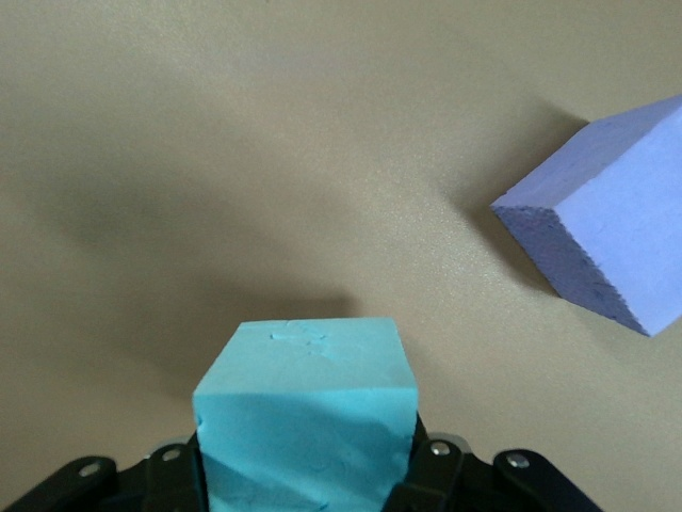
Q1. Report the depth value at the purple block located at 607,240.
A1. 14.0 centimeters

Q2. Calculate the distance from the surface at 69,30 to the teal block located at 304,412.
A2. 18.8 centimeters

Q3. How much distance separates the camera from the teal block located at 304,412?
A3. 10.9 centimeters

Q4. How far is the surface at 69,30 from where the picture was taken?
A4. 17.6 centimeters

Q5. Estimate depth: the surface at 636,133.
A5. 14.1 centimeters

